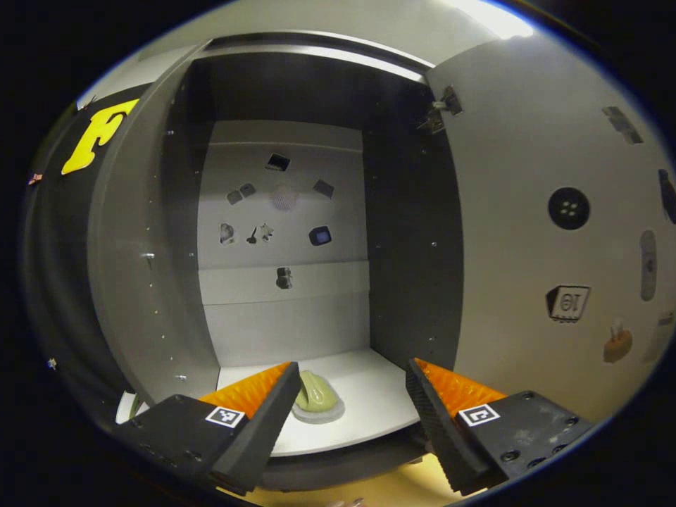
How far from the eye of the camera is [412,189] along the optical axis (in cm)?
33.8

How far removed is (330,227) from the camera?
1.572 ft

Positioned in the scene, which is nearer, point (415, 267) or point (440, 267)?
point (440, 267)

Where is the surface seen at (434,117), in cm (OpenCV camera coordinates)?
(14.0, -23.3, 25.7)

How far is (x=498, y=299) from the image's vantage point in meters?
0.188

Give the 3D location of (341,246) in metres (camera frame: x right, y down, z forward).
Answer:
(0.007, -0.016, 0.485)

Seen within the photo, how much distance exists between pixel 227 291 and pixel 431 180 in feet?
1.365

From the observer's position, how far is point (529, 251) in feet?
0.514

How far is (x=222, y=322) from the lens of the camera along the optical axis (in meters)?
0.386

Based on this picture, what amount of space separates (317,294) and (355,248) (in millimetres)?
141

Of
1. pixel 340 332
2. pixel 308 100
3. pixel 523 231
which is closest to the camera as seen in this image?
pixel 523 231

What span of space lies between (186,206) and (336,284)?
0.341 metres

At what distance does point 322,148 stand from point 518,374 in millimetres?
589

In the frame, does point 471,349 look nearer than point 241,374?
Yes

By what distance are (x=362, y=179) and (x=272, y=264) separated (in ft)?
1.003

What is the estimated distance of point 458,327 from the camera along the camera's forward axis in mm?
249

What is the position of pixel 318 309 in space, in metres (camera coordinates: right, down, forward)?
(-0.041, 0.133, 0.457)

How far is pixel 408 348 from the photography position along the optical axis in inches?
14.11

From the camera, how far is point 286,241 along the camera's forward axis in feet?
1.460

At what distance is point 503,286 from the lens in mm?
185

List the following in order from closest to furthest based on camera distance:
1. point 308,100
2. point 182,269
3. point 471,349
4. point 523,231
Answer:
point 523,231 < point 471,349 < point 182,269 < point 308,100

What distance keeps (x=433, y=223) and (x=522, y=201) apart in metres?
0.145

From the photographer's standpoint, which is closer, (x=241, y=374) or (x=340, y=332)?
(x=241, y=374)
